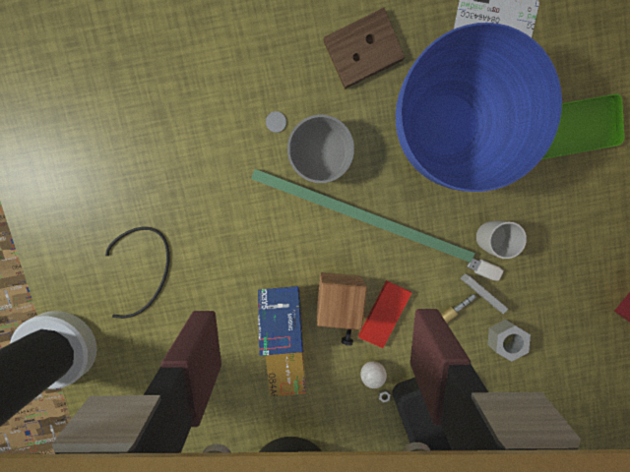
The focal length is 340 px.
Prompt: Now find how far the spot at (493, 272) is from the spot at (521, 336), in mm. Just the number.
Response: 81

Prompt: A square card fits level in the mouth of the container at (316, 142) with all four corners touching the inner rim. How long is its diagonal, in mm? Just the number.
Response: 65

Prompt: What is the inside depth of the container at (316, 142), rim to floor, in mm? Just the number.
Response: 31

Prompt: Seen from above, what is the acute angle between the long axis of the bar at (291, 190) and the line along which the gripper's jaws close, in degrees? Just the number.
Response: 21

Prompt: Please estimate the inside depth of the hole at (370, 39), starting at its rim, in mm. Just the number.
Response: 8

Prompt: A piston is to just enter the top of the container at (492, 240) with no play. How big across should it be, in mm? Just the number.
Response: 37

